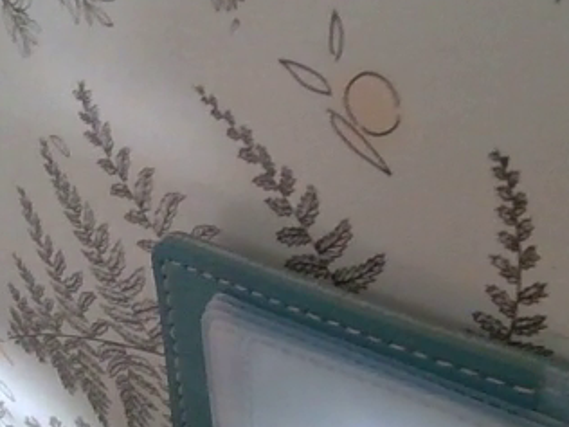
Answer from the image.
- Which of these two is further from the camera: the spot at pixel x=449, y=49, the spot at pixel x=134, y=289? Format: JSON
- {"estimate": "spot at pixel x=134, y=289"}
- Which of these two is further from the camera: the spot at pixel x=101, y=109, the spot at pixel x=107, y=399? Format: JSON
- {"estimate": "spot at pixel x=107, y=399"}
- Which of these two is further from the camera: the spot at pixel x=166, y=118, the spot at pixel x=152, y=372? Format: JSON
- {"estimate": "spot at pixel x=152, y=372"}
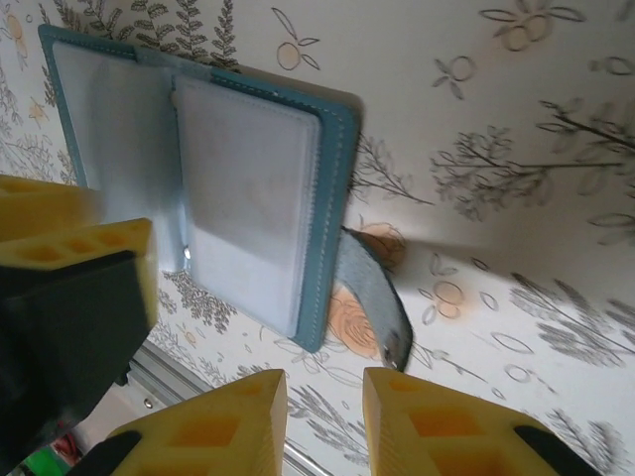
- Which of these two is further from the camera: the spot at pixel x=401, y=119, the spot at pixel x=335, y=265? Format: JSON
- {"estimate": "spot at pixel x=335, y=265"}
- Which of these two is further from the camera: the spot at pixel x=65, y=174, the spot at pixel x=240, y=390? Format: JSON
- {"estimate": "spot at pixel x=65, y=174"}
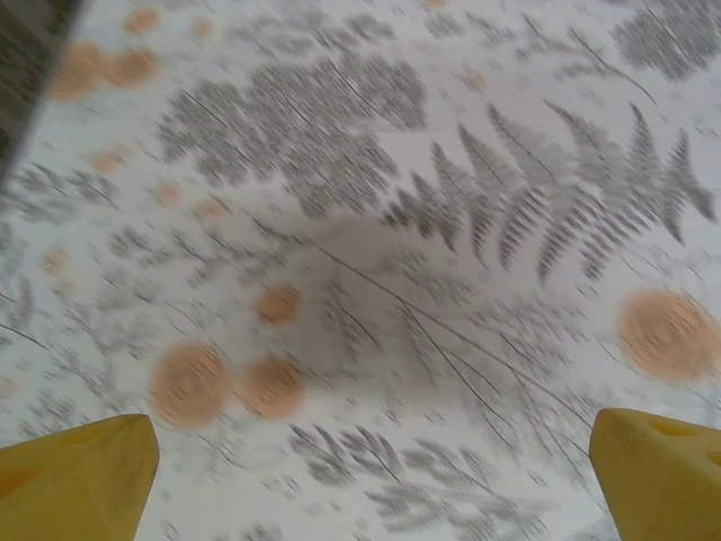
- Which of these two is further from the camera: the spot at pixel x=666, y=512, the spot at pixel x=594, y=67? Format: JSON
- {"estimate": "spot at pixel x=594, y=67"}
